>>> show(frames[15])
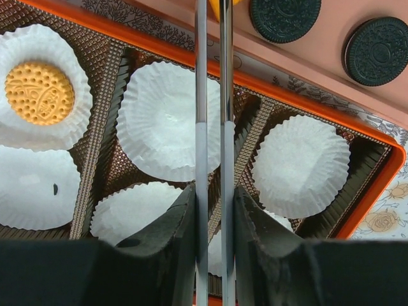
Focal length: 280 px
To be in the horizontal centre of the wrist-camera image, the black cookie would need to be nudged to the left.
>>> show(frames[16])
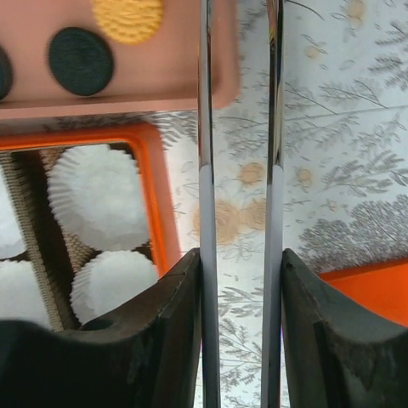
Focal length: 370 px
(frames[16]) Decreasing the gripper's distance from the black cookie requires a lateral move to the left.
